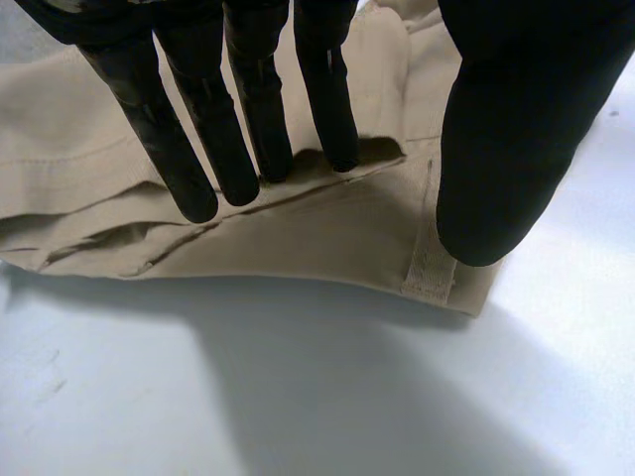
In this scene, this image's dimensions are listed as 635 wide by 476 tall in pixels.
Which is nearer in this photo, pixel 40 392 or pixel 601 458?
pixel 601 458

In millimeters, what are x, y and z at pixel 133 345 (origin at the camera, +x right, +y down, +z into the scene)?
(-84, 48, 176)

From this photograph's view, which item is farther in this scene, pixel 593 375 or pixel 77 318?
pixel 77 318

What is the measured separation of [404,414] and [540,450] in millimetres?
42

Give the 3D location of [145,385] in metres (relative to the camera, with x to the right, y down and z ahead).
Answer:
(-0.072, 0.060, 0.160)

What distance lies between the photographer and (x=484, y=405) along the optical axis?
13.2cm

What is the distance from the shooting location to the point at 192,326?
174 mm

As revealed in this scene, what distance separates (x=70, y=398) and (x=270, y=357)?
0.090m

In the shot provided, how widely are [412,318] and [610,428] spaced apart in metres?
0.070

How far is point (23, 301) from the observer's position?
0.200 m

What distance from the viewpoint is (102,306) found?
19.2 cm

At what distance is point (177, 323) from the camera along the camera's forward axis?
0.583 ft

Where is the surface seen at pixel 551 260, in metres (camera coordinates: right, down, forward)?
(0.099, 0.008, 0.165)

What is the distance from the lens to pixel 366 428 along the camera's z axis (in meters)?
0.130

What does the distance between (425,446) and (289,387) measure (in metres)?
0.051

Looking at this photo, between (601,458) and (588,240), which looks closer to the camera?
(601,458)

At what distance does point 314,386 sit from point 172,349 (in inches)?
2.66

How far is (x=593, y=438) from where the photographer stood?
0.119 metres

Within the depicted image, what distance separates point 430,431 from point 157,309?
0.132m

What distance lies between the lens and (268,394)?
0.474 feet

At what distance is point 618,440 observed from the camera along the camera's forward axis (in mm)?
118
